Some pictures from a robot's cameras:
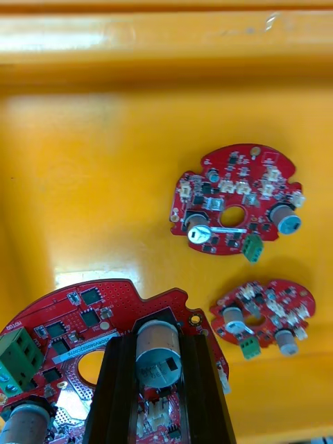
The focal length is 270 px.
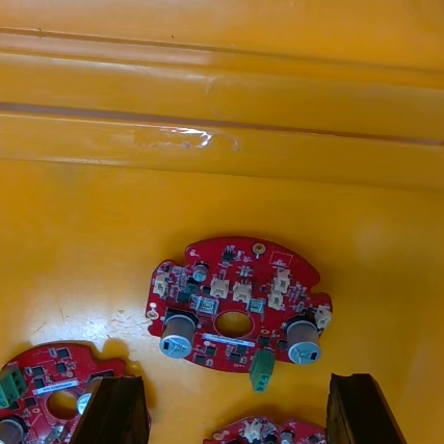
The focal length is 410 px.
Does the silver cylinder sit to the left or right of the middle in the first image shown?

right

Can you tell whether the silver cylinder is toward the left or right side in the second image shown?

right

